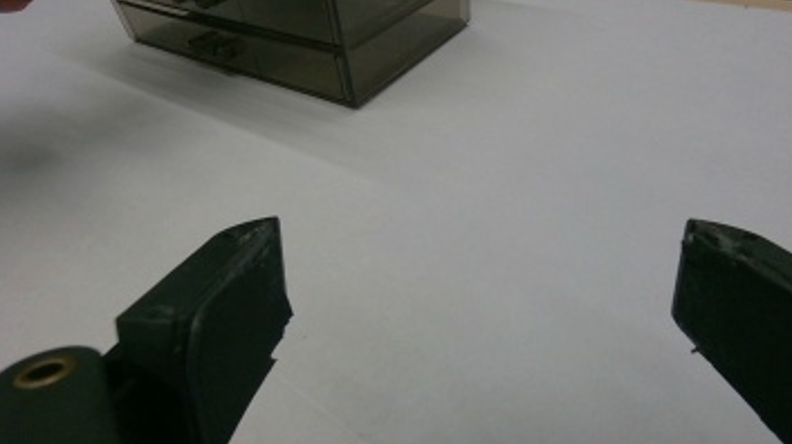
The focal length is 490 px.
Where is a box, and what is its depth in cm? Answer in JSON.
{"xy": [301, 12], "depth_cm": 25.6}
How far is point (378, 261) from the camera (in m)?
0.198
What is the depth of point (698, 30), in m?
0.324
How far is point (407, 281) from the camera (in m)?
0.189
